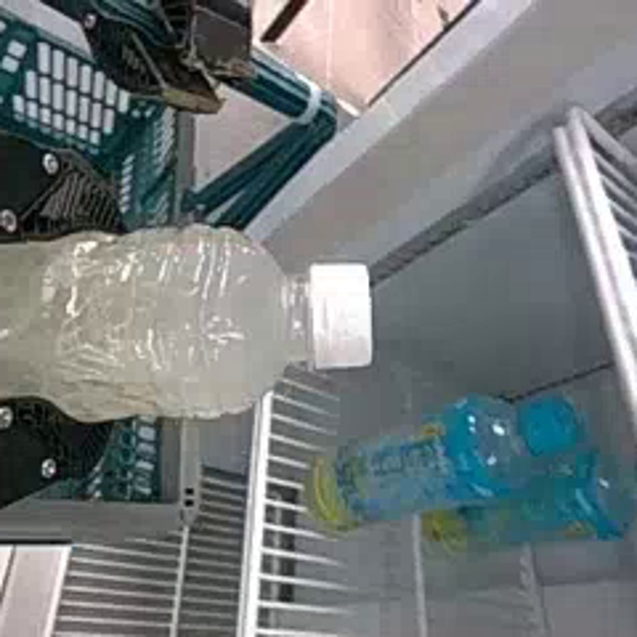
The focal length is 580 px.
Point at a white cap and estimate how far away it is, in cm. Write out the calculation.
Pixel: (338, 280)
Endpoints: (339, 264), (339, 367)
Size in pixels = 367 - 264 = 103 px
Physical size ~ 2.9 cm
Depth = focal length * physical size / size in pixels = 580 * 2.9 / 103 = 16.3 cm
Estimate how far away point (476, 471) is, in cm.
34.1
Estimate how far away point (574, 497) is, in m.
0.407
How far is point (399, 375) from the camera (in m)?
0.585
